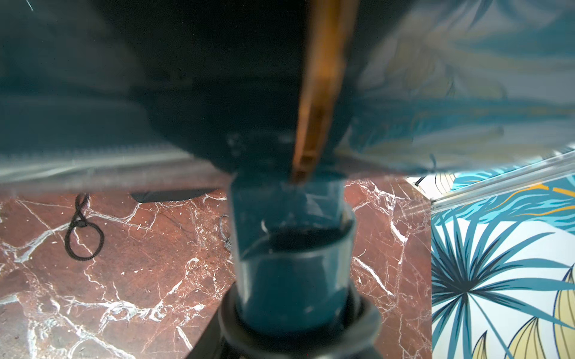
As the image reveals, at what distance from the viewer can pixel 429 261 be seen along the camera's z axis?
559mm

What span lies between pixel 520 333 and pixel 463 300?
0.107 m

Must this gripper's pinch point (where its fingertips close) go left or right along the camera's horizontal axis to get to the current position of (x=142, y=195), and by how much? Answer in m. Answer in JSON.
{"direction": "left", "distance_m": 0.206}

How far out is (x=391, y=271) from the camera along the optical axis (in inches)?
19.26

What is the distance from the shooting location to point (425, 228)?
0.608 m

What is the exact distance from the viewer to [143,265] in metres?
0.295

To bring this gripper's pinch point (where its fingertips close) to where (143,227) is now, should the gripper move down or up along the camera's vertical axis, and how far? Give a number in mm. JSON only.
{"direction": "down", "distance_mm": 23}

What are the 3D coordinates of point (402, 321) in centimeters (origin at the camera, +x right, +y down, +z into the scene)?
(26.9, 30.2, 45.0)

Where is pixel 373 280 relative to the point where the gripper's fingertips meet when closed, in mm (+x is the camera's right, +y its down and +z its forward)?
(206, 169, 363)

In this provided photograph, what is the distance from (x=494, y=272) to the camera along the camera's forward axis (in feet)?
1.593

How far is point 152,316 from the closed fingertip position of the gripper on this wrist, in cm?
28.8

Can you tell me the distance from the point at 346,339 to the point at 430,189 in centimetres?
79.6

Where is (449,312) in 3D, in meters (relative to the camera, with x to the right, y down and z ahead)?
(0.430, 0.327, 0.520)

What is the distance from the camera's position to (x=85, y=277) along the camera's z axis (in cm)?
26.5

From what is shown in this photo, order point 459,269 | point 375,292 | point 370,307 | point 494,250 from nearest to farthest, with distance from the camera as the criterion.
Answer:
point 370,307 < point 375,292 < point 494,250 < point 459,269

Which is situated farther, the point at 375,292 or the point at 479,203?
the point at 479,203

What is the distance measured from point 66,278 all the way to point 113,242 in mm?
58

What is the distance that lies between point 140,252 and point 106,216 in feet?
0.232

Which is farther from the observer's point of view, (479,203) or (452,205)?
(452,205)

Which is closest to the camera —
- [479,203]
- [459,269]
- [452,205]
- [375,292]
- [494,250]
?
[375,292]

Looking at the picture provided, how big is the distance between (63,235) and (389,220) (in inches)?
25.66

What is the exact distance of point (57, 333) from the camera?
0.238 metres

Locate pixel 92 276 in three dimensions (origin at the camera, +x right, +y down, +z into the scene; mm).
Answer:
(-253, 124, 268)

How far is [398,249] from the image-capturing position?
0.527 m

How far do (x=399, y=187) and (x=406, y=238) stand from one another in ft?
0.494

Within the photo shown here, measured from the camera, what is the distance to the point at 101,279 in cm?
27.1
